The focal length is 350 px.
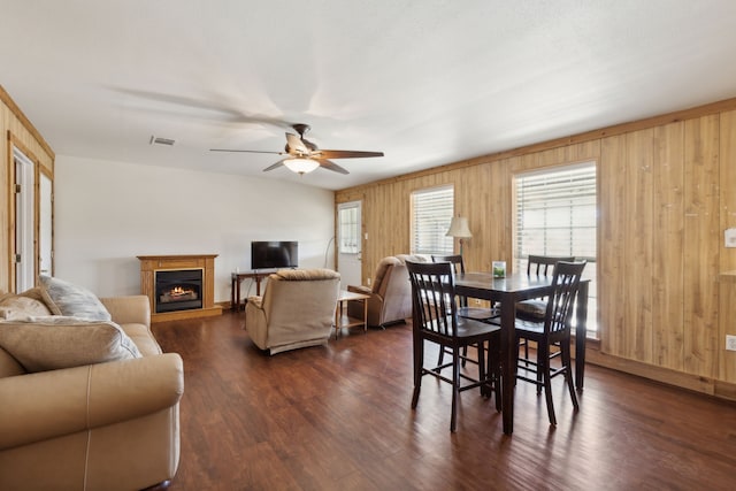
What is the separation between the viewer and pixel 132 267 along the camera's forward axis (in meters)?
5.43

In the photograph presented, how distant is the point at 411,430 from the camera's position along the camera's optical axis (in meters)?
2.27

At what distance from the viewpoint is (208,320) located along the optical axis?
5352mm

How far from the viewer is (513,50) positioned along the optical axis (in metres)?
2.11

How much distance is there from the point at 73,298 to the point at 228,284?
3944 mm

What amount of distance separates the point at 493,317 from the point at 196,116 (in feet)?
10.8

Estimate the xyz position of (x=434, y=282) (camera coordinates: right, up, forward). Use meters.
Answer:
(0.48, -0.27, 2.52)

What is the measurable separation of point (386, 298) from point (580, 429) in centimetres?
267

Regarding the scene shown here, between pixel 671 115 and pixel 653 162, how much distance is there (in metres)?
0.40

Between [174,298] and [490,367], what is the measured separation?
481cm

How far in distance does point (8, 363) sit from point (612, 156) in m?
4.63

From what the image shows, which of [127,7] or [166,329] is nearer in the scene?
[127,7]

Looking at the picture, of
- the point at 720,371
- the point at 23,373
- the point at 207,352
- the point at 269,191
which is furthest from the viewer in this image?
the point at 269,191

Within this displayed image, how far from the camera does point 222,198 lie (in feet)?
20.2

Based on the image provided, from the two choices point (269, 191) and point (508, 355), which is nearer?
point (508, 355)

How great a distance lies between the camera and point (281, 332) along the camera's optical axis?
3.66 m

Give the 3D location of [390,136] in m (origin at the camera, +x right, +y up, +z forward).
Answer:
(0.25, 1.22, 3.87)

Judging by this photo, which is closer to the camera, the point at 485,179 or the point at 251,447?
the point at 251,447

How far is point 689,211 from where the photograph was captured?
2.96 meters

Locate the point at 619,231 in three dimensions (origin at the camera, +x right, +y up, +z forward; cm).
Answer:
(246, 13, 338)

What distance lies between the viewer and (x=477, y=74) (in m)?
2.43

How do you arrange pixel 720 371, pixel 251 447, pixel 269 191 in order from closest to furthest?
pixel 251 447 → pixel 720 371 → pixel 269 191

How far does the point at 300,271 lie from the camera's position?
360cm
